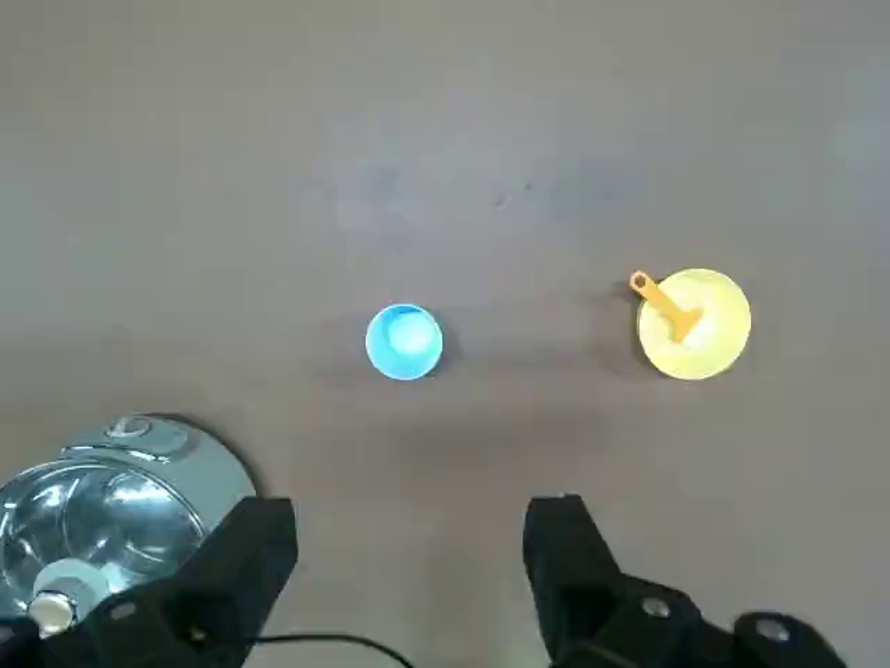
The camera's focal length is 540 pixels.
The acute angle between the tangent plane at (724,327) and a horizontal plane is 67 degrees.
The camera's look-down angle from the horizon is 82 degrees.
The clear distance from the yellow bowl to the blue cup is 21.7cm.
